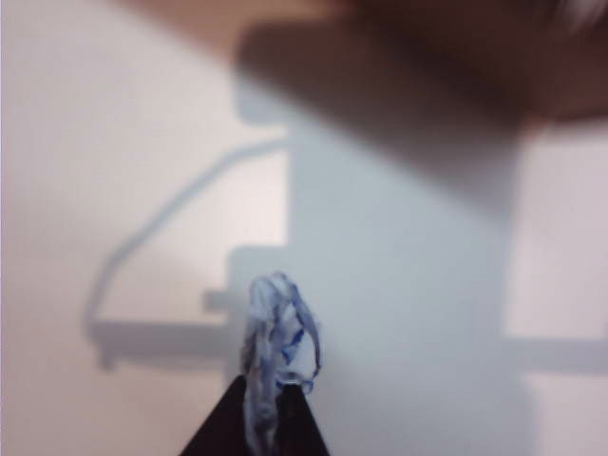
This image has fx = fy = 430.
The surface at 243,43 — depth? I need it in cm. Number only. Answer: 12.7
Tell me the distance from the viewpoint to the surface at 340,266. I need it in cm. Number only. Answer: 14.2
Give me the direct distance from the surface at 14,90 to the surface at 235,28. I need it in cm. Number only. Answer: 7.2
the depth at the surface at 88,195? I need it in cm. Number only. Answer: 14.1
